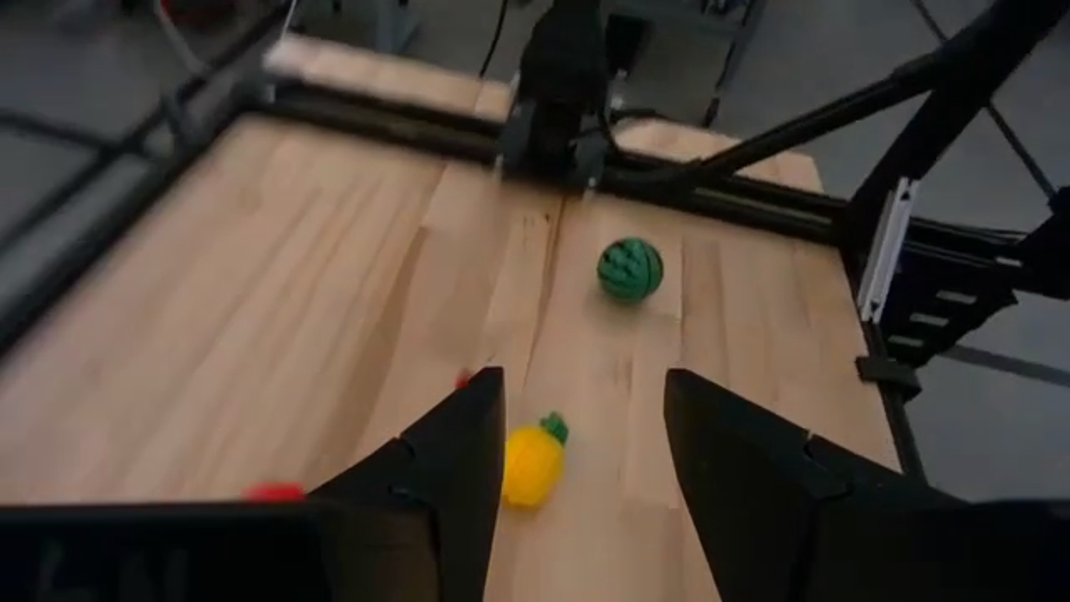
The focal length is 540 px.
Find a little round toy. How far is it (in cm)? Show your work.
Pixel: (629, 265)
Edge pixels: (607, 293), (653, 246)
Apparent size = sqrt((653 - 607)^2 + (293 - 246)^2) = 66 px
True size ≈ 6.0 cm
Distance from the camera = focal length * true size / apparent size = 540 * 6.0 / 66 = 49.1 cm
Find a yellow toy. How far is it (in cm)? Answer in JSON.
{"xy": [537, 442], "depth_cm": 38.3}
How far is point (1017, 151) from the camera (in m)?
2.595
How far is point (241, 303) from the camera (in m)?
0.465
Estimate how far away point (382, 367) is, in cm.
44.8
